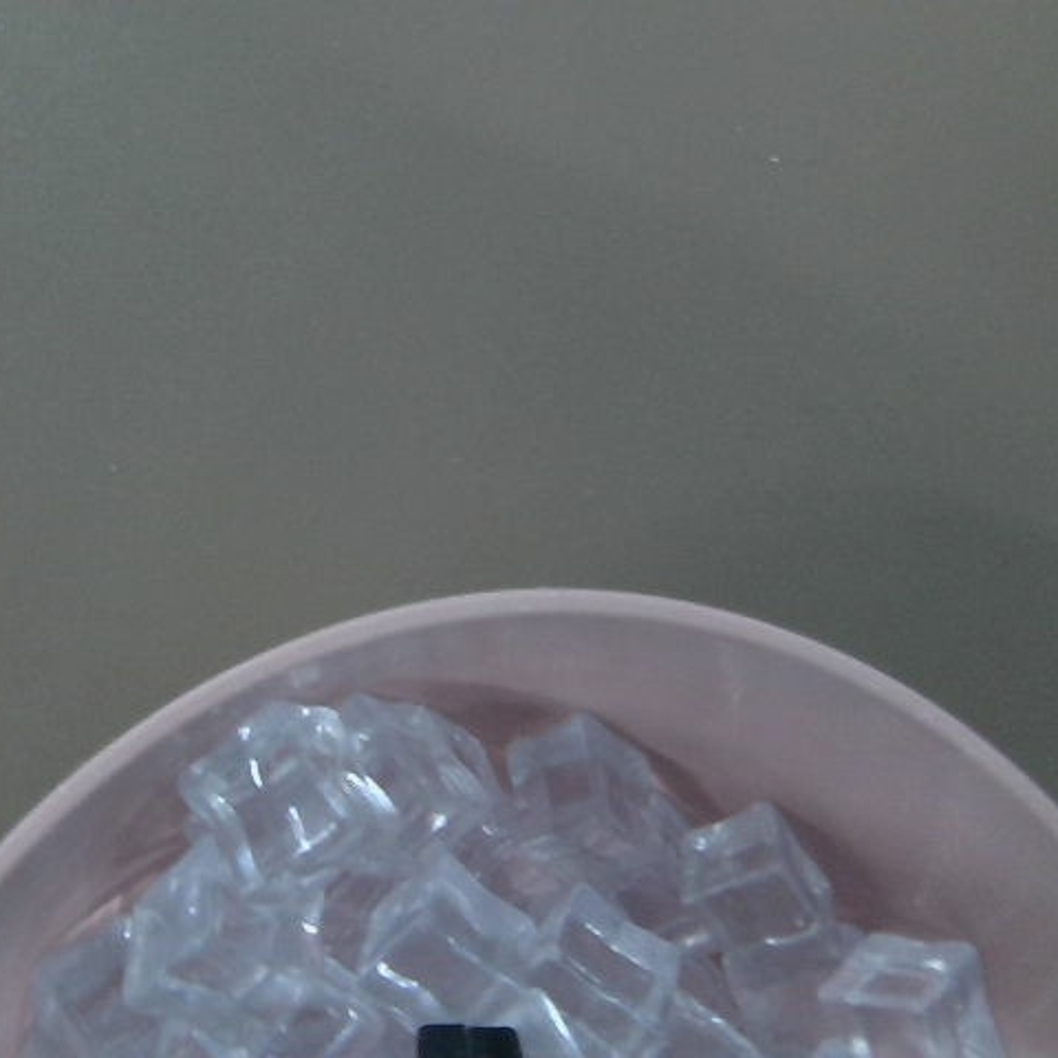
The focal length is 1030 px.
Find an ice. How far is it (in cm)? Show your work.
Pixel: (915, 992)
Edge pixels: (821, 995), (984, 995)
Size in pixels = 984 - 821 = 163 px
Real size ~ 2.8 cm
Distance from the camera = focal length * real size / size in pixels = 1030 * 2.8 / 163 = 17.7 cm
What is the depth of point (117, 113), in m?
0.260
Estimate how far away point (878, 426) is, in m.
0.268
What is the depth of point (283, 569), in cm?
24.2
